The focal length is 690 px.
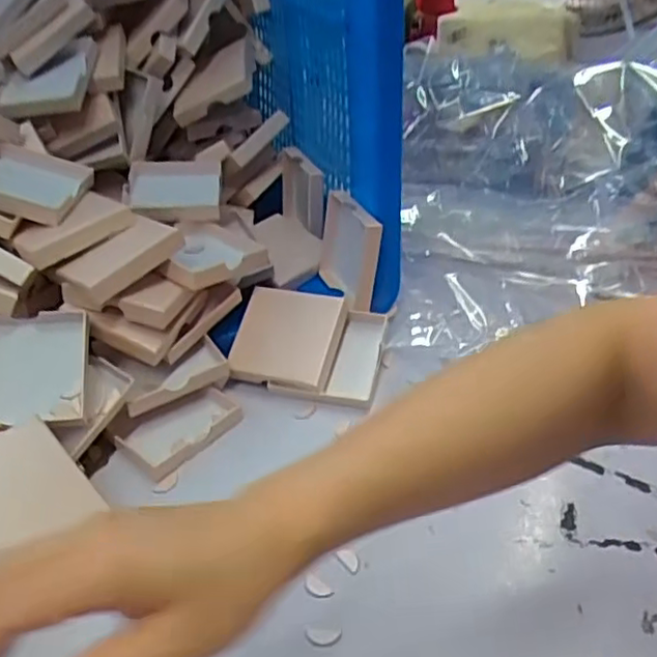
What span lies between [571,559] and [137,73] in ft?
1.65

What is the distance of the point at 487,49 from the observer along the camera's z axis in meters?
0.78

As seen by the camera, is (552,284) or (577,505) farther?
(552,284)

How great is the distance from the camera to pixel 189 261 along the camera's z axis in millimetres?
564

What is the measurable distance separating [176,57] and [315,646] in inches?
19.94

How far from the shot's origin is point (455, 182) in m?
0.73

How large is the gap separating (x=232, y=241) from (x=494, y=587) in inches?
13.27

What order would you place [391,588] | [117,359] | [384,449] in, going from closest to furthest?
[384,449] < [391,588] < [117,359]

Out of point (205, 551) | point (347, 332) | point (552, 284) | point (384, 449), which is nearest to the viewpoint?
point (205, 551)

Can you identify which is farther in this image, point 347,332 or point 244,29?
point 244,29

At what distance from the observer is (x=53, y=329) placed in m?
0.47

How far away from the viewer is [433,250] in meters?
0.65

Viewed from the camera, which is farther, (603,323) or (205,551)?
(603,323)

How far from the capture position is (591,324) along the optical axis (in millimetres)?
323

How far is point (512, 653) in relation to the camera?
366mm

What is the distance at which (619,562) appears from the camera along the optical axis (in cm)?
40.8

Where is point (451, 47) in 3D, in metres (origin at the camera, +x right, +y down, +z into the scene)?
(0.143, -0.327, 0.801)

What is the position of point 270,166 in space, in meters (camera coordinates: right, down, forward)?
(-0.058, -0.163, 0.694)

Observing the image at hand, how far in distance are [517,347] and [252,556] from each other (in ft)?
0.51

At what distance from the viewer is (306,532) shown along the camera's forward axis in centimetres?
27.7

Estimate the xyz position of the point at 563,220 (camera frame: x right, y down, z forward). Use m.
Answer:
(0.223, -0.103, 0.655)

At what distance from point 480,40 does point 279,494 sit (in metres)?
0.64

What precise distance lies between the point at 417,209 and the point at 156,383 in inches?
13.34
